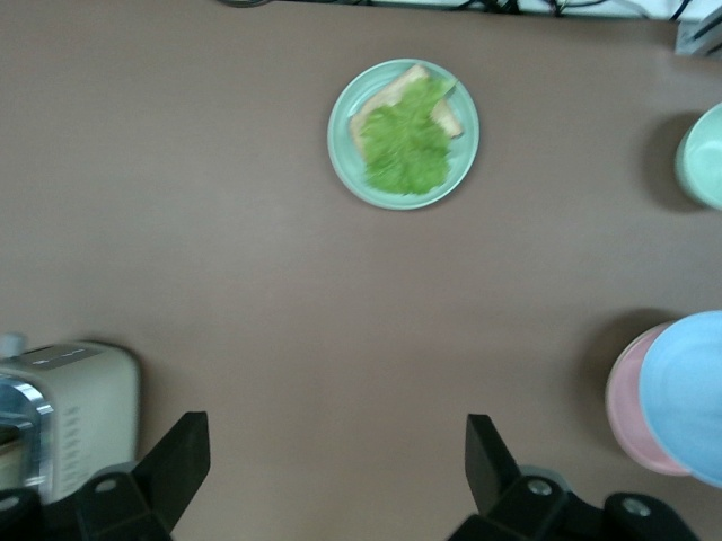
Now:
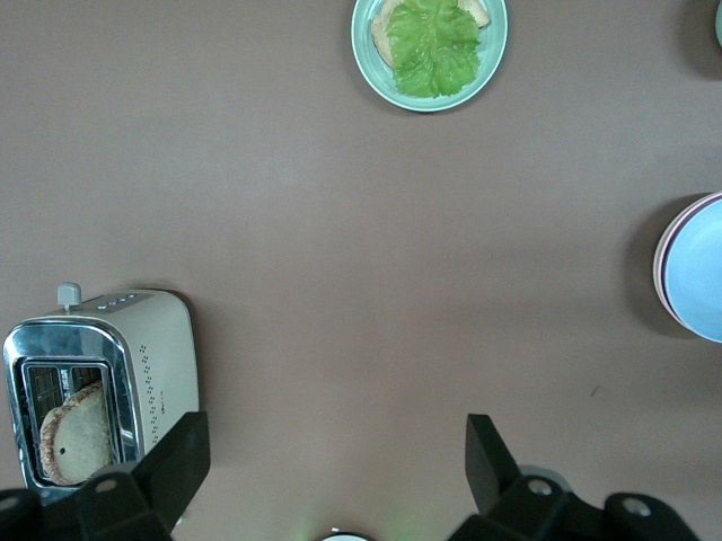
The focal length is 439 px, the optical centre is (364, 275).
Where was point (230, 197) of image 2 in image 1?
[196, 264]
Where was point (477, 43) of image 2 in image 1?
[448, 151]
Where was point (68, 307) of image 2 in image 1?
[9, 357]
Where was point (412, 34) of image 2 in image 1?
[385, 136]
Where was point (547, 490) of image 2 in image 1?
on the gripper
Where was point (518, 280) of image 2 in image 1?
[471, 382]
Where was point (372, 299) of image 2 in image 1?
[322, 382]
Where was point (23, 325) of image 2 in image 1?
out of view
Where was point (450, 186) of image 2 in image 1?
[411, 281]
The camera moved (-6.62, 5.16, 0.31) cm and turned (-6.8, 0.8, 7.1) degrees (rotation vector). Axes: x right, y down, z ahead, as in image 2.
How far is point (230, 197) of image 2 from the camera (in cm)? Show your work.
In image 1: (196, 264)
Lens distortion: small
With the camera's turn undone = (196, 264) rotated by (6.8, -0.8, -7.1) degrees = (184, 233)
Shift in x = 184 - 230 = -46 px
Pixels from centre = 184 - 364 = -180 px
Depth = (focal length * move right - pixels from centre * move ahead) / shift = (439 * (-6.62) - (-180) * 0.31) / (-46) = (-2906.18 - (-55.8)) / (-46) = -2850.38 / (-46) = 62.0 cm
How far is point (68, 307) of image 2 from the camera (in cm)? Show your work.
In image 1: (9, 357)
Lens distortion: small
With the camera's turn undone = (9, 357) rotated by (6.8, -0.8, -7.1) degrees = (16, 348)
Shift in x = 16 - 68 = -52 px
Pixels from centre = 16 - 364 = -348 px
Depth = (focal length * move right - pixels from centre * move ahead) / shift = (439 * (-6.62) - (-348) * 0.31) / (-52) = (-2906.18 - (-107.88)) / (-52) = -2798.3 / (-52) = 53.8 cm
